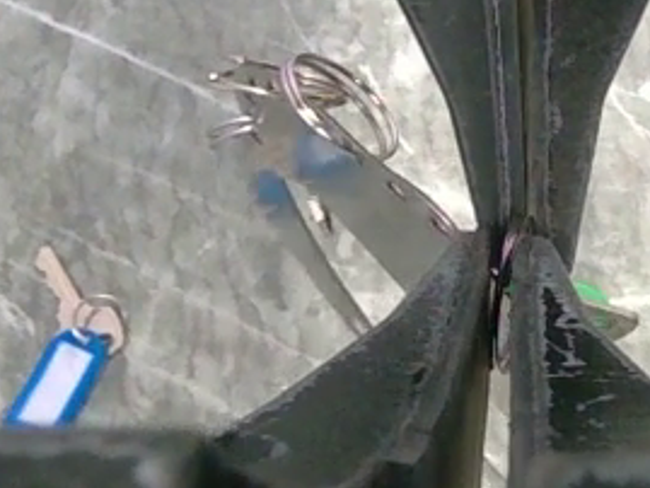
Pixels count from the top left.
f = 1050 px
**closer to camera: point (x=585, y=167) or point (x=71, y=358)?**
point (x=585, y=167)

**closer to camera: point (x=438, y=47) or point (x=44, y=247)?**
point (x=438, y=47)

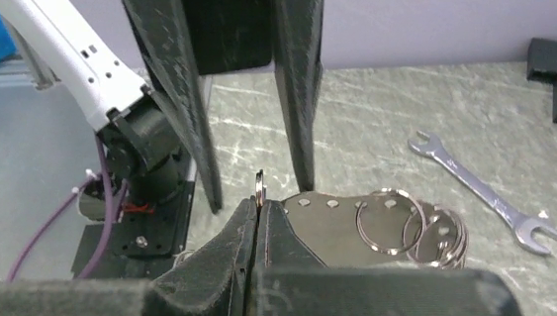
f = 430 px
**closer to camera: point (x=33, y=137) or point (x=157, y=253)?**
point (x=157, y=253)

**closer to camera: point (x=361, y=71) or point (x=97, y=53)?**
point (x=97, y=53)

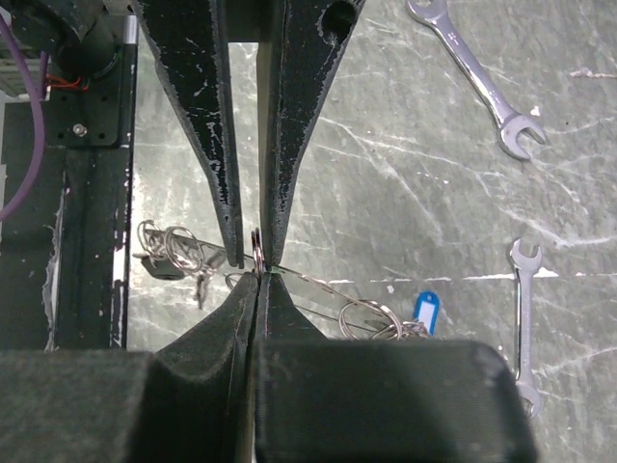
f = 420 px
**closer to camera: point (x=487, y=155) or point (x=44, y=294)?**
point (x=44, y=294)

**closer to camera: point (x=305, y=187) or point (x=268, y=178)?**
point (x=268, y=178)

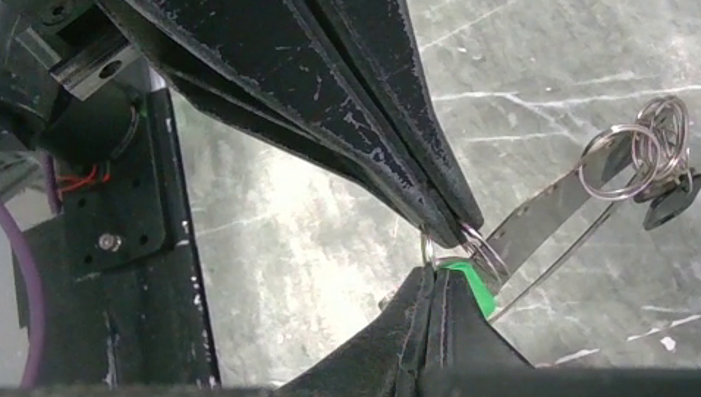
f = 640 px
**closer to camera: point (x=374, y=141) or point (x=574, y=293)?**
point (x=374, y=141)

**closer to camera: point (x=577, y=37) or point (x=60, y=245)?**
point (x=577, y=37)

